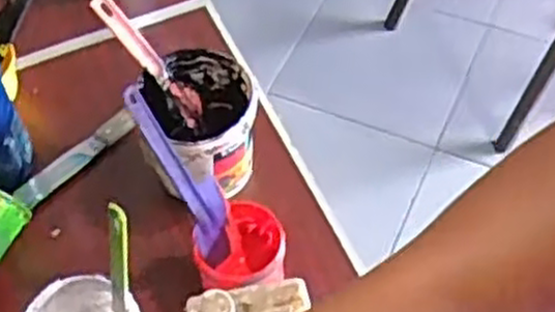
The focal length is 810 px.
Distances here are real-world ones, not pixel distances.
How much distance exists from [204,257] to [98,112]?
0.304 m

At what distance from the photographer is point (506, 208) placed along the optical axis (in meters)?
0.346

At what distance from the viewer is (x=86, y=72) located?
1015mm

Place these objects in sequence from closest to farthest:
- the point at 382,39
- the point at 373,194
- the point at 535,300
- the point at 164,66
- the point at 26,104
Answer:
the point at 535,300 < the point at 164,66 < the point at 26,104 < the point at 373,194 < the point at 382,39

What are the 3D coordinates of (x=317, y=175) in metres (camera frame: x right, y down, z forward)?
(0.084, 0.042, 1.726)

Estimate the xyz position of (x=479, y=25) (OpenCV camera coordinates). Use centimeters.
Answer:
(48.2, -31.1, 196.9)

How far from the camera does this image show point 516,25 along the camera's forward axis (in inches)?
77.34

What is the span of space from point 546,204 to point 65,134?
0.731 metres

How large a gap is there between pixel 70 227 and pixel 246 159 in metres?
0.206

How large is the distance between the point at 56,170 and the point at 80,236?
0.102 metres

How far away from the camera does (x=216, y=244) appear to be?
790mm

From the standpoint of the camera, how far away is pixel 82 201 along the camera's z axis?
2.883ft

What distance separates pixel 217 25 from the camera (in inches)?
41.27

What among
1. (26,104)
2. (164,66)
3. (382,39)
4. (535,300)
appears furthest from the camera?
(382,39)

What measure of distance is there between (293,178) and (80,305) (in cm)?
32.0

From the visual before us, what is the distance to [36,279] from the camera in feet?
2.812

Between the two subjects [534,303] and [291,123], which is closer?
[534,303]

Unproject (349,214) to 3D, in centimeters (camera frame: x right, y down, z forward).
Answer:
(14.9, 12.1, 168.9)

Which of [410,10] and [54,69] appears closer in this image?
[54,69]

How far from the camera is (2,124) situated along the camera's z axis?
2.826 feet

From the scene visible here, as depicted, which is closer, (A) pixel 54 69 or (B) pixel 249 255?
(B) pixel 249 255

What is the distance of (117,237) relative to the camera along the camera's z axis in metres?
0.618

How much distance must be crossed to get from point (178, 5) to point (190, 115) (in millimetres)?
246
